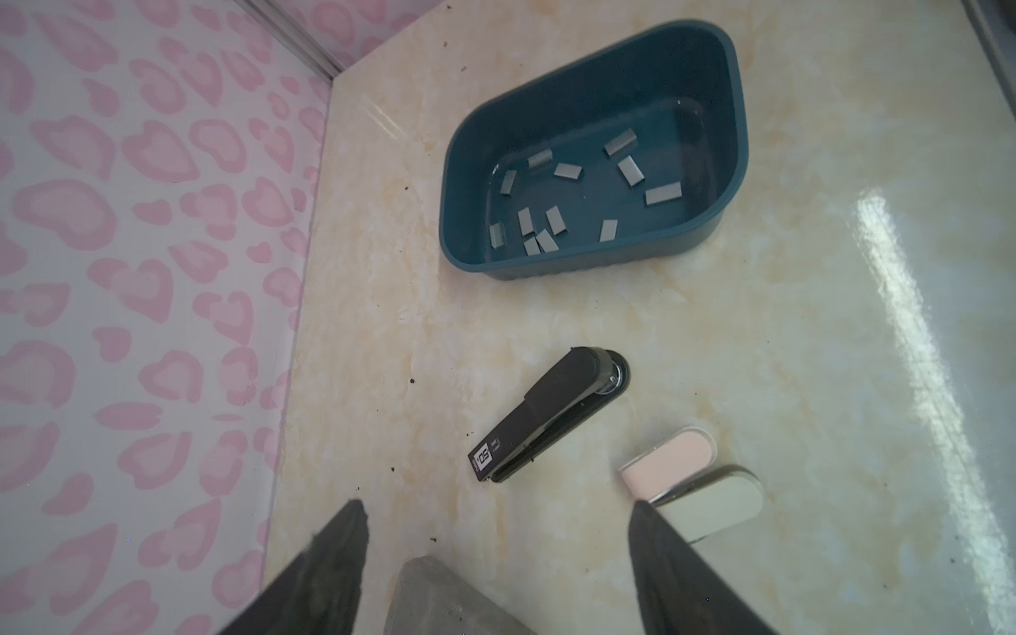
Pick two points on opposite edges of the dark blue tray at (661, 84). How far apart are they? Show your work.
True size ≈ 24.9 cm
Edges: (443, 175), (745, 125)
Apparent size = sqrt((745 - 443)^2 + (175 - 125)^2) = 306 px
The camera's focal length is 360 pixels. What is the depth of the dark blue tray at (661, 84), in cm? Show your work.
Distance from the camera = focal length * true size / apparent size = 360 * 24.9 / 306 = 29.3 cm
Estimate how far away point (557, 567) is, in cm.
28.3
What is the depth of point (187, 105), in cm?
48.4
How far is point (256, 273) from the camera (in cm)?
53.3
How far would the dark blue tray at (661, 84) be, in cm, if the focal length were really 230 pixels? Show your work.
Distance from the camera = focal length * true size / apparent size = 230 * 24.9 / 306 = 18.7 cm
